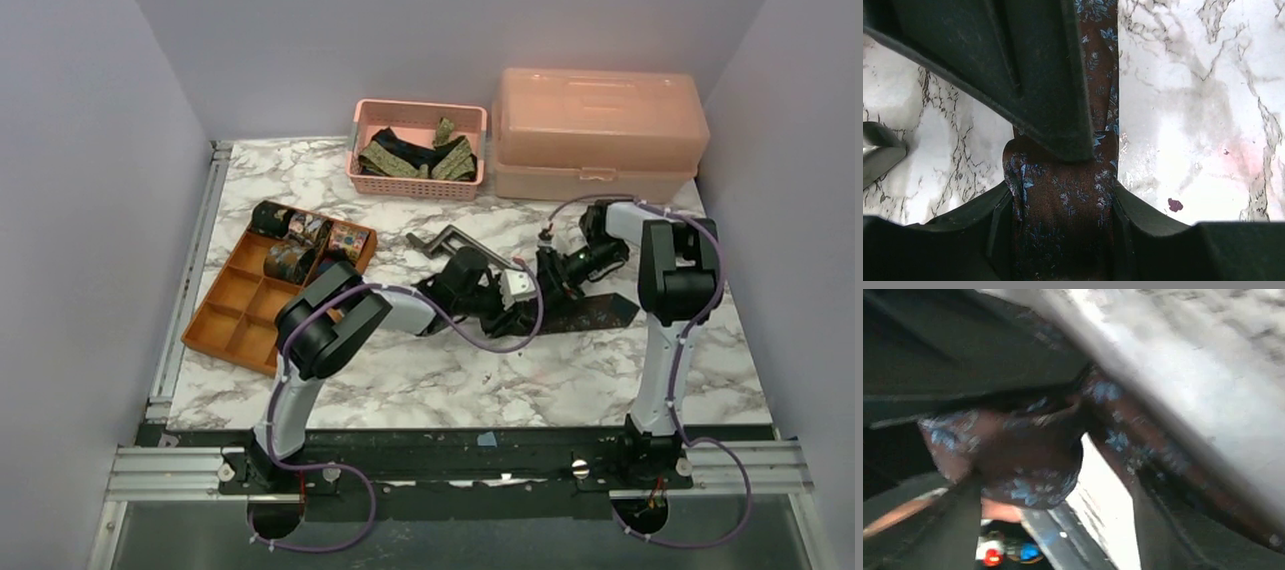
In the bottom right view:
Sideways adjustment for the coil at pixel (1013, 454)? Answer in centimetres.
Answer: Left 1.4 cm.
